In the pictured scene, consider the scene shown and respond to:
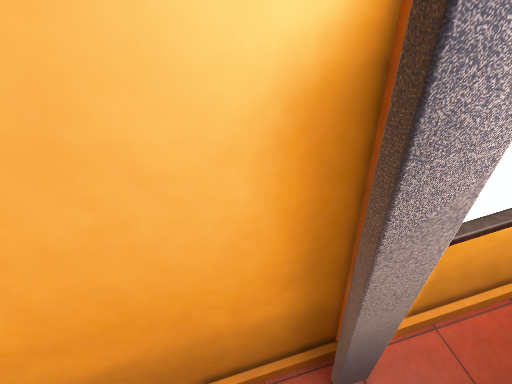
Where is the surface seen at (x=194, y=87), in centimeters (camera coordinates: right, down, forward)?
(-11.7, -19.9, 50.4)

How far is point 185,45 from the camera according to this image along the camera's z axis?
45.6 cm

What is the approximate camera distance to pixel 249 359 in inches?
62.61

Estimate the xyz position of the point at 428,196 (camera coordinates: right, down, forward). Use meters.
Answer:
(0.333, 0.009, 0.512)

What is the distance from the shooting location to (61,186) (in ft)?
1.869

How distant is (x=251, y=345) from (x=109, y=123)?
4.512 feet

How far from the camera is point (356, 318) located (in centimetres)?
88.0

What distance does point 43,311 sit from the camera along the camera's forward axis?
2.717 ft

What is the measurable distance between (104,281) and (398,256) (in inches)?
32.77

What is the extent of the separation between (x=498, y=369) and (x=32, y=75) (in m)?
2.498

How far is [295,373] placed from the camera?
172.0 centimetres

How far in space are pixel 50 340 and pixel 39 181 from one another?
0.731 meters

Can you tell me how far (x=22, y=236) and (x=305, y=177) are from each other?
2.334ft

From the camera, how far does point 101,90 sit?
18.47 inches

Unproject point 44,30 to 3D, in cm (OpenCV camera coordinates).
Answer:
(-31.8, -24.3, 39.9)

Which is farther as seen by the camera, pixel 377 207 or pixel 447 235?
pixel 447 235

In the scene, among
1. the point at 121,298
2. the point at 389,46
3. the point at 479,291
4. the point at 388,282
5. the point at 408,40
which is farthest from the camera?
the point at 479,291

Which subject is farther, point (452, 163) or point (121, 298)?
point (121, 298)

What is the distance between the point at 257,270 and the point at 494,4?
34.64 inches

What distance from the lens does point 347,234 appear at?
963 mm

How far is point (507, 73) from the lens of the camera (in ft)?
1.197

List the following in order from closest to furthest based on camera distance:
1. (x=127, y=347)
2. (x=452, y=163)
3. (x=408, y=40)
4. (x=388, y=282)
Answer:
1. (x=408, y=40)
2. (x=452, y=163)
3. (x=388, y=282)
4. (x=127, y=347)

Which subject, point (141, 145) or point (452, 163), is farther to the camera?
point (141, 145)
